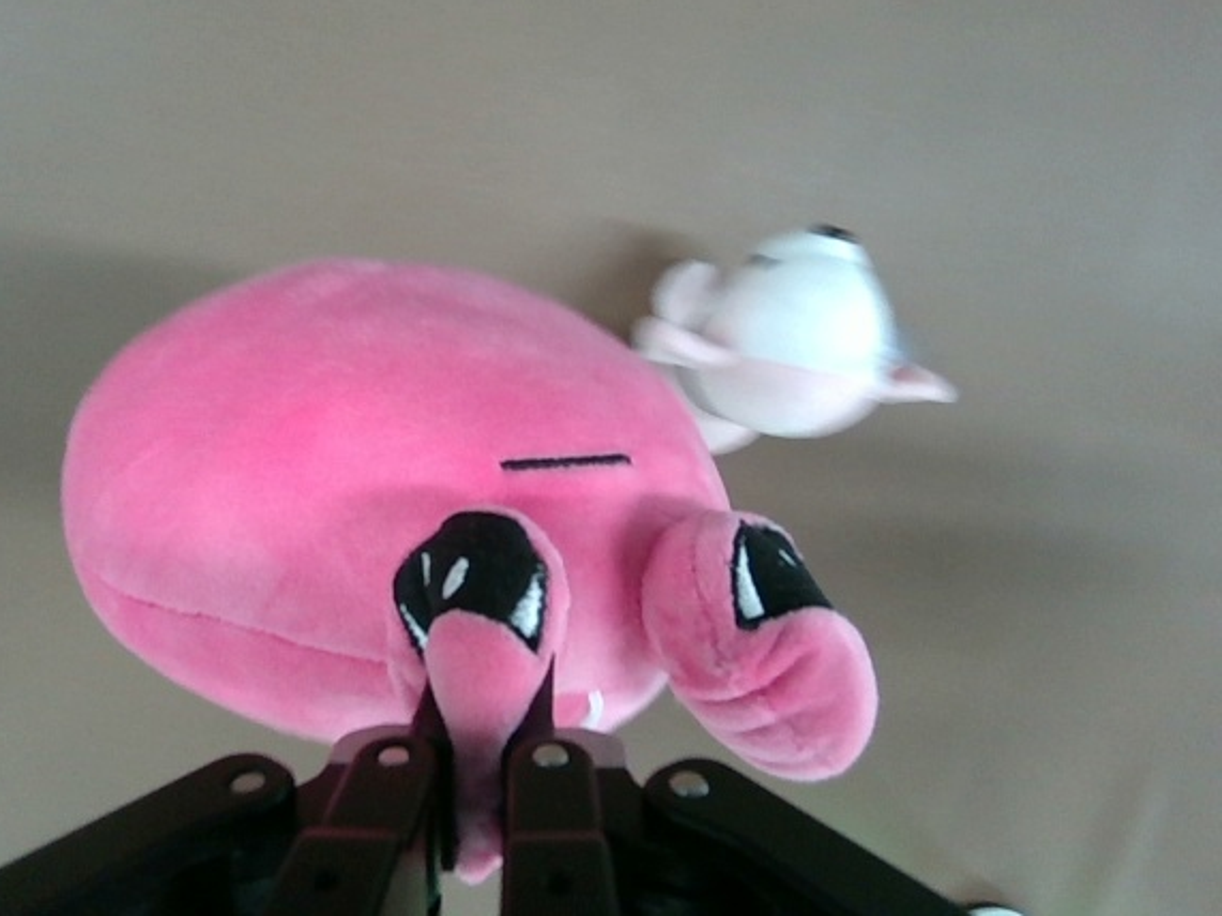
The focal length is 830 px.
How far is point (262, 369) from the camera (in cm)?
19.2
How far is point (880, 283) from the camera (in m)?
0.582
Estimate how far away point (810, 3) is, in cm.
52.2
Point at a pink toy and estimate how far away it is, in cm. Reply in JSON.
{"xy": [358, 482], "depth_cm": 18.7}
